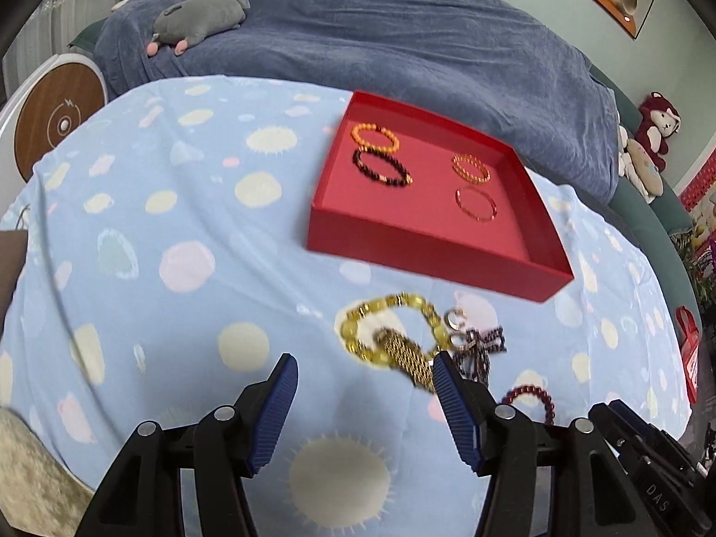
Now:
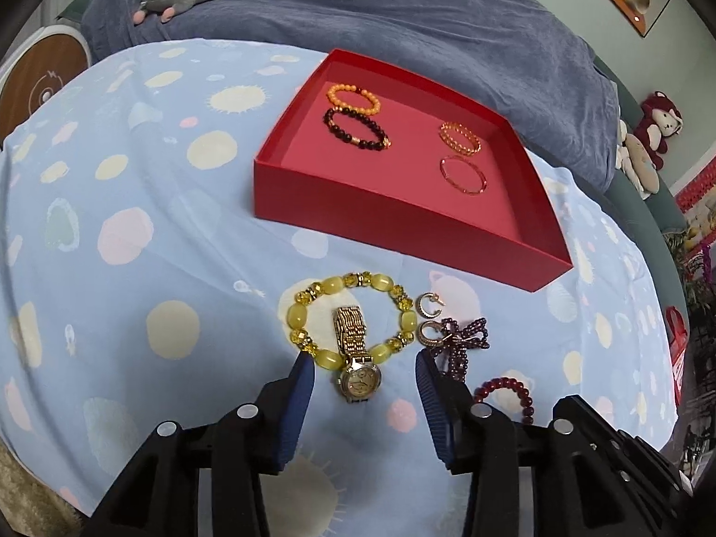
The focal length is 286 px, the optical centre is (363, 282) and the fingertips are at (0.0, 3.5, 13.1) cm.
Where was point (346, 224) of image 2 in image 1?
[384, 254]
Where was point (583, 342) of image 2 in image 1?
[590, 344]
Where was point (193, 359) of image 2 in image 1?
[265, 371]
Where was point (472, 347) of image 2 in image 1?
[492, 351]
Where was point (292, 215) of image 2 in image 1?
[339, 247]
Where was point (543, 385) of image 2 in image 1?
[556, 384]
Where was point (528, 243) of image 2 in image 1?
[534, 261]
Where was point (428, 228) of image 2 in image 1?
[451, 255]
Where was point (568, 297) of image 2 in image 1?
[574, 305]
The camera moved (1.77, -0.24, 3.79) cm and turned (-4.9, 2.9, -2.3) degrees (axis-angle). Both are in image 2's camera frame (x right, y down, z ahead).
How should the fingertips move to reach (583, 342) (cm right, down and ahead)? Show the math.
Match in image 1: (590, 344)
Lens distortion: too large to triangulate
Estimated depth ~ 22.4 cm
Right of the camera ~ 22.6 cm
Down from the camera ~ 6.1 cm
Offset = (right, down, depth) - fingertips = (22.6, 6.1, 22.4) - (0.0, 3.5, 13.1) = (22.6, 2.6, 9.3) cm
Between the fingers? no
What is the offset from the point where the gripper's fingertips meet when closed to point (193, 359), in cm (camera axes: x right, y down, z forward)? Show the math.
Match in image 1: (265, 371)
Lens distortion: too large to triangulate
Estimated depth ~ 12.6 cm
Right of the camera ~ -8.8 cm
Down from the camera ~ 4.0 cm
Offset = (right, down, depth) - fingertips = (-8.8, 4.0, 12.6) - (0.0, 3.5, 13.1) = (-8.8, 0.5, -0.5) cm
Between the fingers? no
